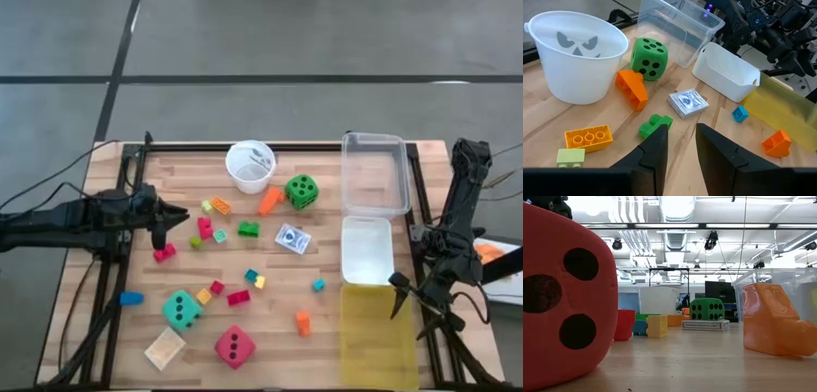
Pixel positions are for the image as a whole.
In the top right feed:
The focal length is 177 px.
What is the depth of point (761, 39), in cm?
62.8
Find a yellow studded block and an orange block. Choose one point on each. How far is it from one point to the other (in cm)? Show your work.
Yellow studded block: pixel (588, 138), depth ≈ 27.4 cm
Orange block: pixel (632, 88), depth ≈ 36.9 cm
Gap across the image ≈ 9.8 cm
Depth gap = 36.9 − 27.4 = 9.5 cm
Straight-line distance = √(gap across the image² + depth gap²) = √(9.8² + 9.5²) = 13.6 cm
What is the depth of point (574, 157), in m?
0.232
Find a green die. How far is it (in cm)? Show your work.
Location: (650, 58)
Edge pixels: (644, 79), (654, 39)
Apparent size = √((654 − 644)² + (79 − 39)²) = 41 px
True size ≈ 10.4 cm
Depth = focal length × true size ÷ apparent size = 177 × 10.4 ÷ 41 = 44.9 cm
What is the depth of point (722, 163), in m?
0.067
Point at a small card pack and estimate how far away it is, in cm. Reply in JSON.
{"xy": [687, 102], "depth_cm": 42.3}
